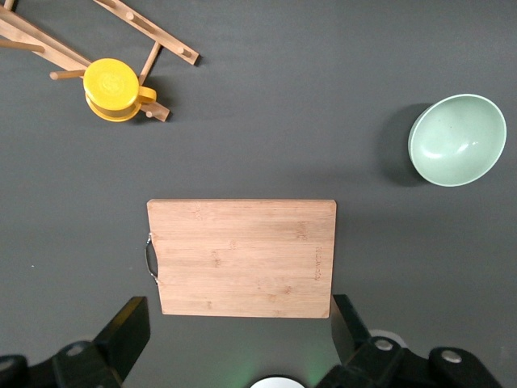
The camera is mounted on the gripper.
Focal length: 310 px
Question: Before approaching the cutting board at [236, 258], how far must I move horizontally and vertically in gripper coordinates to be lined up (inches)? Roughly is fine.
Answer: left 1, down 3

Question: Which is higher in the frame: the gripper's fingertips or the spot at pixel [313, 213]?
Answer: The spot at pixel [313, 213].

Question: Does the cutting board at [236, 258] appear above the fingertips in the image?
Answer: Yes.

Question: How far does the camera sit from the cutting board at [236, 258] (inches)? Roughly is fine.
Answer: 23

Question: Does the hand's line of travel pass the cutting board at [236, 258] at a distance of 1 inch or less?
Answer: No.

